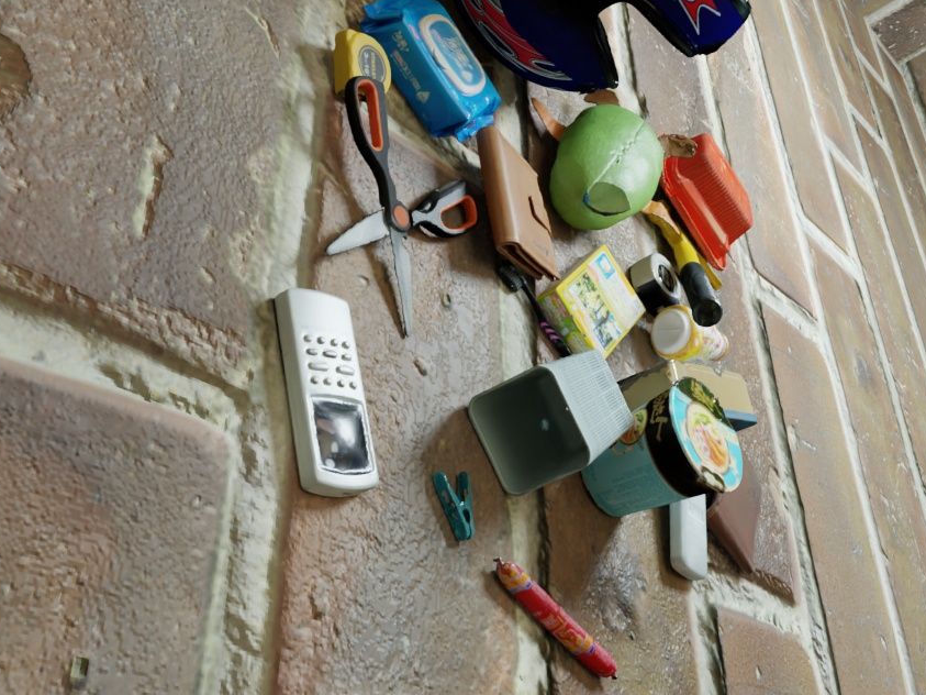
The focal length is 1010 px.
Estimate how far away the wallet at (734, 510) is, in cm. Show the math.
Edge pixels: (744, 459), (733, 559)
Actual span ≈ 10.9 cm
Apparent span = √((744 − 733)² + (559 − 459)²) = 101 px
Distance = focal length × actual span / apparent span = 1010 × 10.9 / 101 = 109.0 cm
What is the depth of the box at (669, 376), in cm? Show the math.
Edge pixels: (618, 381), (753, 408)
Actual span ≈ 14.2 cm
Apparent span = √((753 − 618)² + (408 − 381)²) = 138 px
Distance = focal length × actual span / apparent span = 1010 × 14.2 / 138 = 103.9 cm
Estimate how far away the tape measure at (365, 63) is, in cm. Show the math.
Edge pixels: (342, 30), (341, 92)
Actual span ≈ 5.5 cm
Apparent span = √((342 − 341)² + (92 − 30)²) = 62 px
Distance = focal length × actual span / apparent span = 1010 × 5.5 / 62 = 89.6 cm
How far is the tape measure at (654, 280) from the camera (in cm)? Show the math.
Edge pixels: (642, 257), (668, 307)
Actual span ≈ 6.5 cm
Apparent span = √((668 − 642)² + (307 − 257)²) = 56 px
Distance = focal length × actual span / apparent span = 1010 × 6.5 / 56 = 117.2 cm
